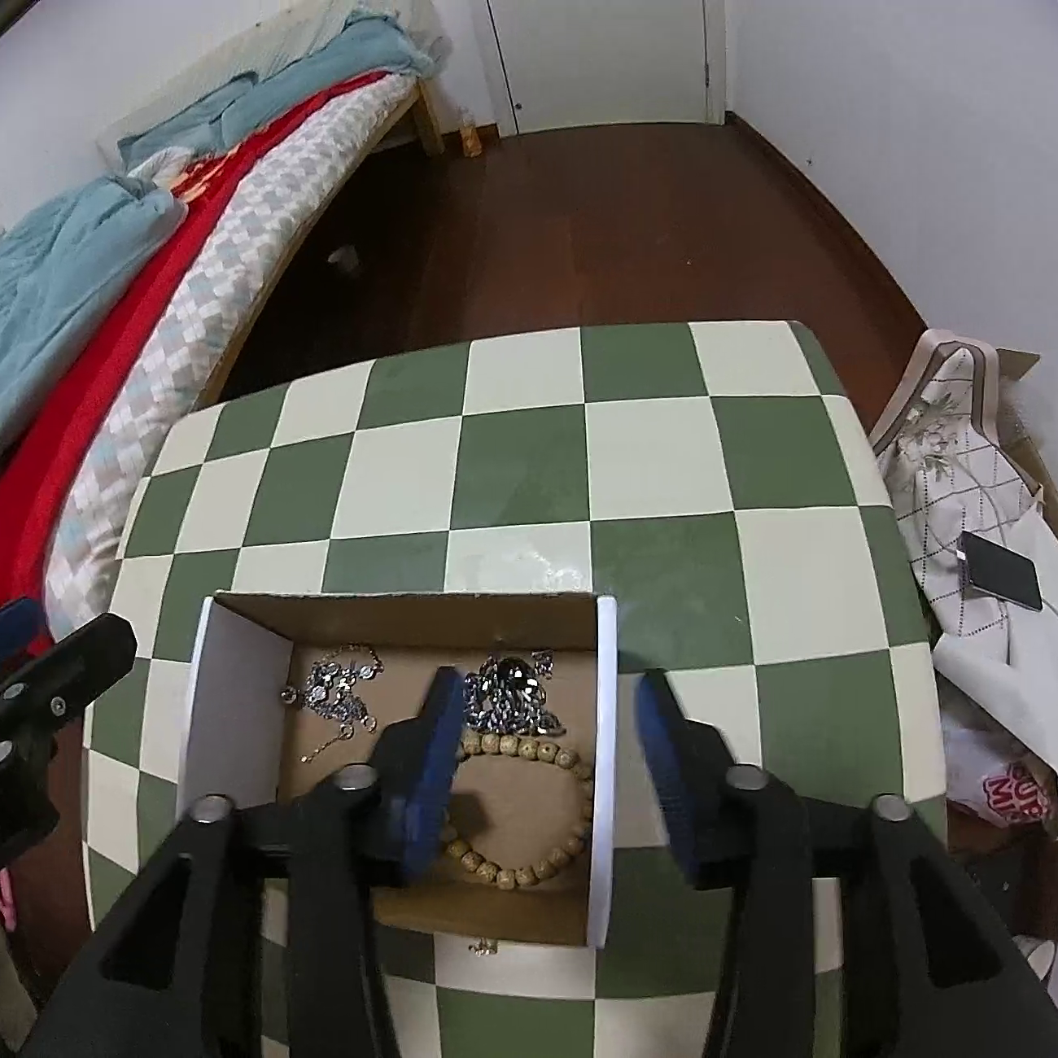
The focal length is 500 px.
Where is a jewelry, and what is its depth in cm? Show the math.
Pixel: (504, 696)
Edge pixels: (512, 657), (515, 735)
Apparent span = √((515 − 512)² + (735 − 657)²) = 78 px
Real span ≈ 3.5 cm
Distance = focal length × real span ÷ apparent span = 500 × 3.5 ÷ 78 = 22.4 cm
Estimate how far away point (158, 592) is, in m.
0.28
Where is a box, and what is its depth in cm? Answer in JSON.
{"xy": [513, 810], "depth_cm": 20.0}
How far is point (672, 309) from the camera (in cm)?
92.0
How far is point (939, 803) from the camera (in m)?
0.17
